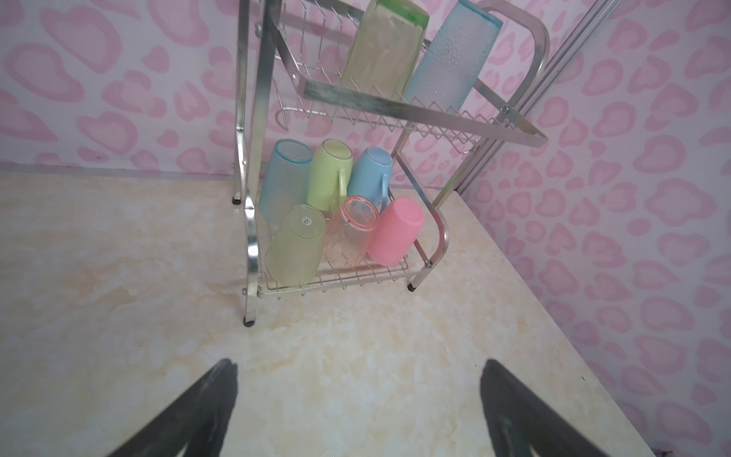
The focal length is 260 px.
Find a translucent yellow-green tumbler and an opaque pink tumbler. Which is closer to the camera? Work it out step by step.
Translucent yellow-green tumbler: at (382, 48), depth ≈ 27.1 cm
Opaque pink tumbler: at (395, 231), depth ≈ 41.1 cm
Comparison: 27.1 < 41.1
Answer: translucent yellow-green tumbler
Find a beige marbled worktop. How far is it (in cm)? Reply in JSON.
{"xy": [118, 245], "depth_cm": 37.0}
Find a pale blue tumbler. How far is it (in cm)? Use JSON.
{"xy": [450, 59], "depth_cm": 30.4}
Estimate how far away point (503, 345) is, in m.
0.519
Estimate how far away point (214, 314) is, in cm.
36.0
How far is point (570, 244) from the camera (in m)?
0.653
